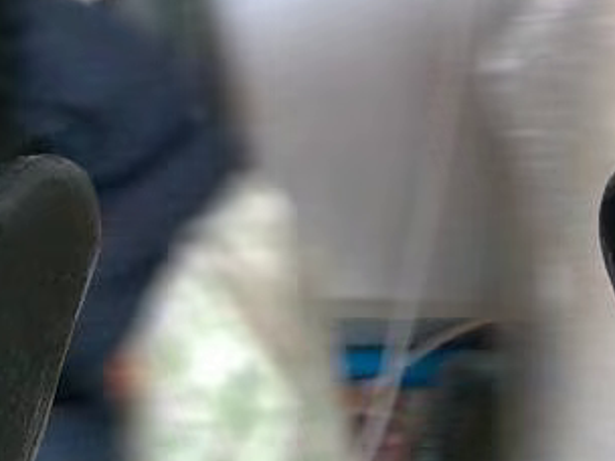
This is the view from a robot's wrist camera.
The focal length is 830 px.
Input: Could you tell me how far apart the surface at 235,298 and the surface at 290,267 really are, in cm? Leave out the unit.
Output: 3.2
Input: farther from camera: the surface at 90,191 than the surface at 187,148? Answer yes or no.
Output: No.
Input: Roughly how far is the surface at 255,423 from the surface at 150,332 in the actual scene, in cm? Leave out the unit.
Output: 4.5
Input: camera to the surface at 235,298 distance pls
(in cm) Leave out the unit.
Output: 29.0
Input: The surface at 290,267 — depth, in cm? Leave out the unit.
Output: 31.5
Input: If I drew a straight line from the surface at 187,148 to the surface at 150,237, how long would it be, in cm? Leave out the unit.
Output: 3.7
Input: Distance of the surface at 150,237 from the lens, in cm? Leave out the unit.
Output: 28.0
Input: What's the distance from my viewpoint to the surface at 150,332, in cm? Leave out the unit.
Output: 27.5
